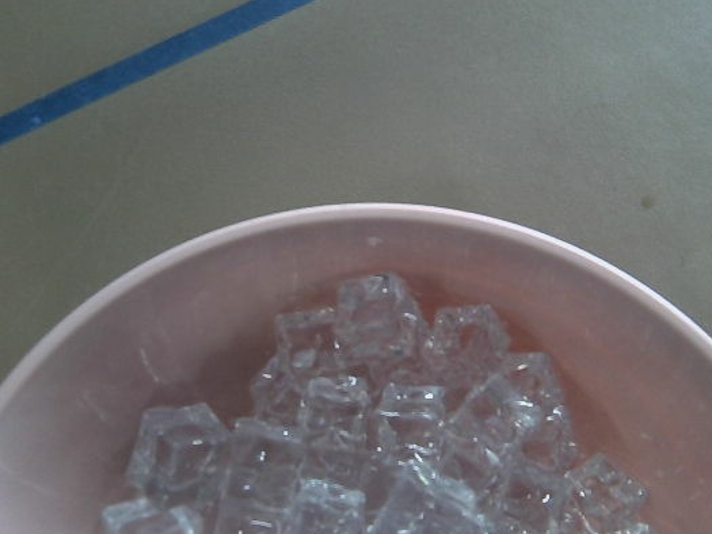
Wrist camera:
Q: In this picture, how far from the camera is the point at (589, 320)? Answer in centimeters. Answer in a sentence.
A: The camera sees the point at (589, 320) at a depth of 15.6 centimeters.
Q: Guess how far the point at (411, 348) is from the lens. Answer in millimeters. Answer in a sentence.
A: The point at (411, 348) lies at roughly 187 millimeters from the camera.
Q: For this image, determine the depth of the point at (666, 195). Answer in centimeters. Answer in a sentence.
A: Measured from the camera, the point at (666, 195) is 22.9 centimeters away.
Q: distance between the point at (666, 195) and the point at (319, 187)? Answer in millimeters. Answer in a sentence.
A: The point at (319, 187) lies at a distance from the point at (666, 195) of about 128 millimeters.
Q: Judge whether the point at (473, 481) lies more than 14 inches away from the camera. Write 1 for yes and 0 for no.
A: 0
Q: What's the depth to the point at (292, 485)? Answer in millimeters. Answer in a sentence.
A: Relative to the camera, the point at (292, 485) sits at a depth of 184 millimeters.
